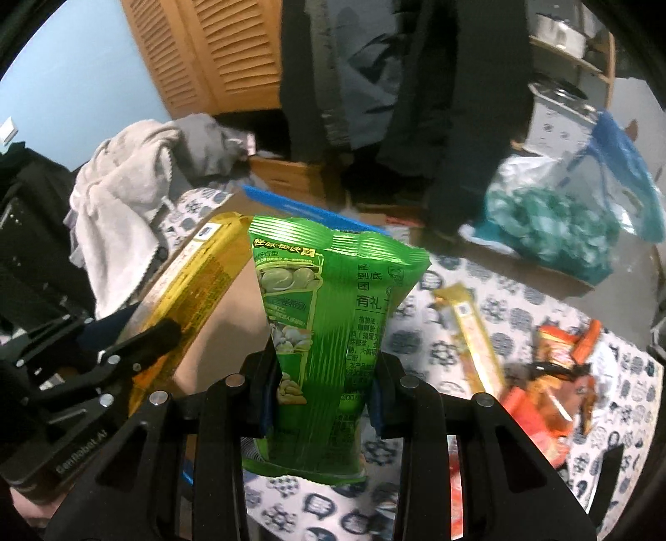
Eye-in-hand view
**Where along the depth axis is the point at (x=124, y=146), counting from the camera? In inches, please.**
~19.4 in

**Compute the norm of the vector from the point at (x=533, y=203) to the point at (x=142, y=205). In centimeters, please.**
~74.8 cm

